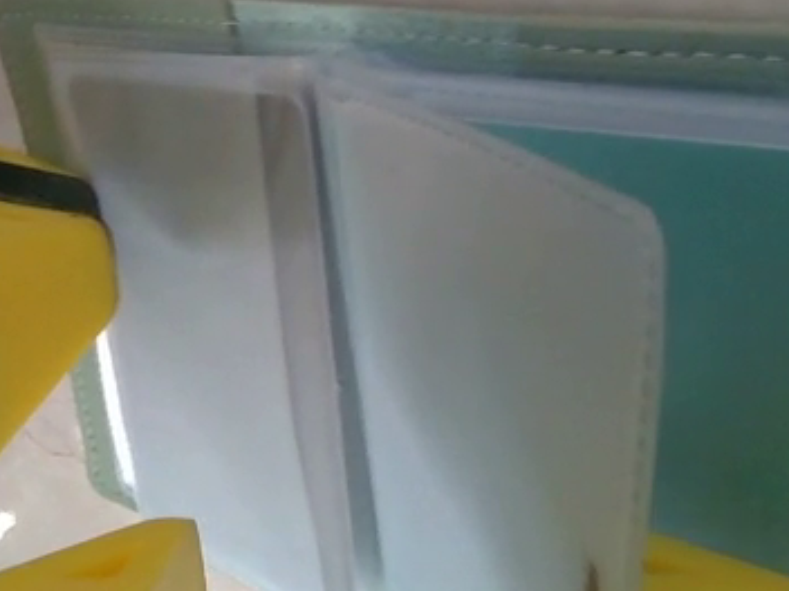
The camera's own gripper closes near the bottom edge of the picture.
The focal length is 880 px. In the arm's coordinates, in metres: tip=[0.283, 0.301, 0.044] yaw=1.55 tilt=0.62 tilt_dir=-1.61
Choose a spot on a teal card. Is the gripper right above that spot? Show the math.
Teal card: at (747, 211)
Going straight down, the gripper lands at: (440, 485)
Error right in the image ≈ 0.026 m
Error up in the image ≈ 0.039 m
Image right, in the arm's axes = (cos(yaw), sin(yaw)) = (cos(1.55), sin(1.55)) = (0.021, 1.000)
Image up, in the arm's axes = (-sin(yaw), cos(yaw)) = (-1.000, 0.021)
Move = error right * image right + error up * image up = 0.026 * (0.021, 1.000) + 0.039 * (-1.000, 0.021) = (-0.038, 0.027) m
Target = tip + move = (0.283, 0.301) + (-0.038, 0.027) = (0.245, 0.328) m
Distance to move = sqrt((-0.038)^2 + 0.027^2) = 0.047 m
Lined up (within 0.02 m)? 0.047 >= 0.02, so no
